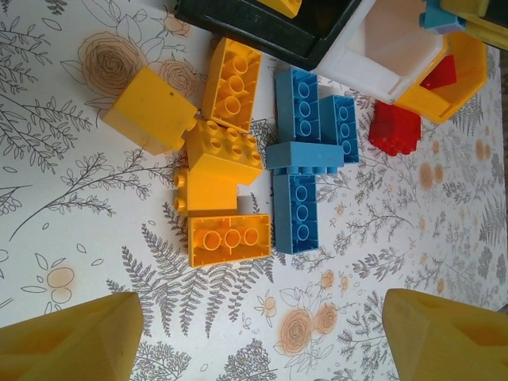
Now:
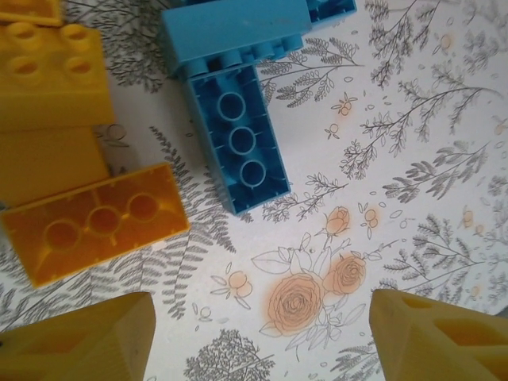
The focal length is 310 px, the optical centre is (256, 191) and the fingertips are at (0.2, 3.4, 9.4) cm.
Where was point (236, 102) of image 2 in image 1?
[303, 192]
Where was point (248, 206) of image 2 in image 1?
[298, 251]
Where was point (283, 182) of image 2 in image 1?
[315, 242]
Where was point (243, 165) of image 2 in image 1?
[300, 226]
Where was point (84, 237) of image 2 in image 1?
[221, 244]
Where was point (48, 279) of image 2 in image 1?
[199, 264]
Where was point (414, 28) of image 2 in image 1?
[376, 177]
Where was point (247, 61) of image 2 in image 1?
[312, 173]
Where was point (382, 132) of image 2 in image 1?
[356, 230]
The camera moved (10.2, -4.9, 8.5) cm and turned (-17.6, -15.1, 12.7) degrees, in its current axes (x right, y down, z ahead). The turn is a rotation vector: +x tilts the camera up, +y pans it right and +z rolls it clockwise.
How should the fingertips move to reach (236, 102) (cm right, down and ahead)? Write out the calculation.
Same point in image 1: (303, 192)
Lens distortion: small
With the camera's turn undone = (303, 192) rotated by (17.6, 15.1, -12.7) degrees = (385, 68)
Disparity in x = 385 - 236 = 149 px
Pixels from centre = 385 - 256 = 129 px
Depth = (focal length * move right - pixels from centre * move ahead) / disparity = (310 * 10.2 - 129 * 8.5) / 149 = (3162 - 1096.5) / 149 = 2065.5 / 149 = 13.9 cm
Right of the camera = (x - centre x) * depth / focal length = (236 - 256) * 13.9 / 310 = -0.9 cm
Down from the camera = (y - centre y) * depth / focal length = (102 - 191) * 13.9 / 310 = -4.0 cm
Offset = (right, down, depth) - fingertips = (-0.9, -4.0, 13.9) - (0.2, 3.4, 9.4) = (-1.1, -7.4, 4.5) cm
Between the fingers? no
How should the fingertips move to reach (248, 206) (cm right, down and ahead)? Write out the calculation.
Same point in image 1: (298, 251)
Lens distortion: small
With the camera's turn undone = (298, 251) rotated by (17.6, 15.1, -12.7) degrees = (388, 135)
Disparity in x = 388 - 248 = 140 px
Pixels from centre = 388 - 256 = 132 px
Depth = (focal length * move right - pixels from centre * move ahead) / disparity = (310 * 10.2 - 132 * 8.5) / 140 = (3162 - 1122) / 140 = 2040 / 140 = 14.6 cm
Right of the camera = (x - centre x) * depth / focal length = (248 - 256) * 14.6 / 310 = -0.4 cm
Down from the camera = (y - centre y) * depth / focal length = (206 - 191) * 14.6 / 310 = 0.7 cm
Offset = (right, down, depth) - fingertips = (-0.4, 0.7, 14.6) - (0.2, 3.4, 9.4) = (-0.6, -2.7, 5.2) cm
Between the fingers? no
